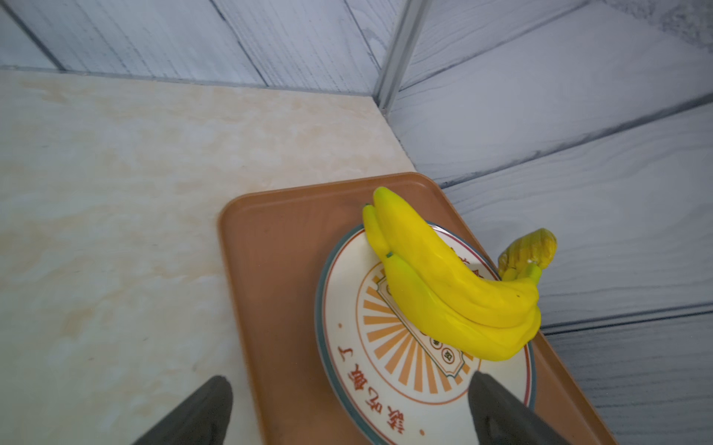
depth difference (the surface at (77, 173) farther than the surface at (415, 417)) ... 3.8 centimetres.
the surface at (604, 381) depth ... 27.0 centimetres.
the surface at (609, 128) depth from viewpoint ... 25.0 centimetres.
